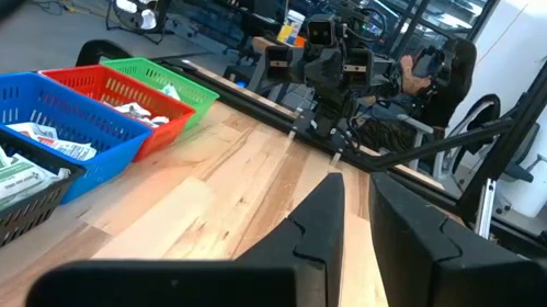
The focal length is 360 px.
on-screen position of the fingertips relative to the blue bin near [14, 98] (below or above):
Below.
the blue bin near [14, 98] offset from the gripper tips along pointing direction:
0.268 m.
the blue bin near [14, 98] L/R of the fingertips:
Left.
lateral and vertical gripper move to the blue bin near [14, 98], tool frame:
Left: 0.345 m / down: 0.041 m.
